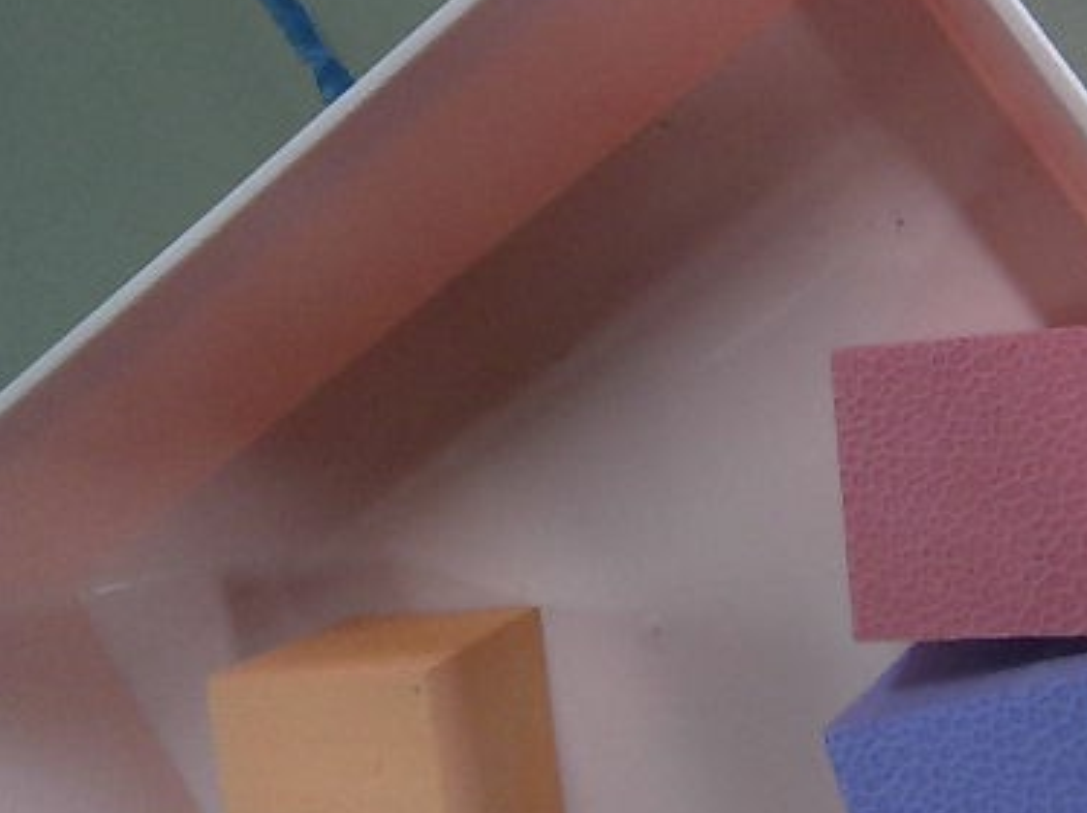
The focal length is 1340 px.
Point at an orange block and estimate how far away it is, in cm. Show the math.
Position in the image: (388, 776)
Opposite edges: (224, 800), (555, 760)
Size in pixels = √((555 - 224)² + (800 - 760)²) = 333 px
Real size ≈ 8.1 cm
Depth = focal length · real size / size in pixels = 1340 · 8.1 / 333 = 32.6 cm
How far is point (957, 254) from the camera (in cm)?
33.2
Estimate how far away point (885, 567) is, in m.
0.275
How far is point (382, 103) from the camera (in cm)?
26.7
